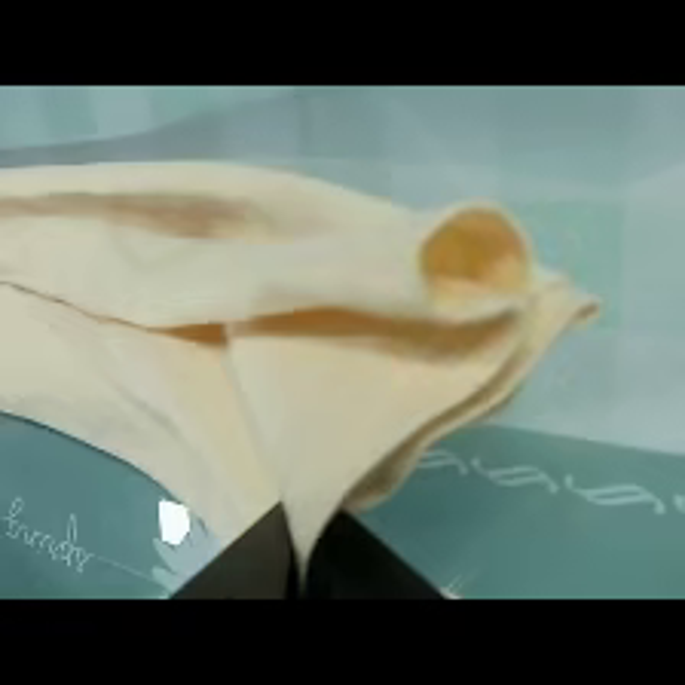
distance camera to the spot at pixel (533, 545): 262 mm
distance camera to the spot at pixel (200, 579): 137 mm
distance camera to the spot at pixel (255, 545): 155 mm
distance camera to the spot at pixel (38, 142): 356 mm
distance camera to the spot at pixel (539, 454): 250 mm
distance camera to the spot at pixel (570, 545): 253 mm
the spot at pixel (588, 157) depth estimate: 212 mm
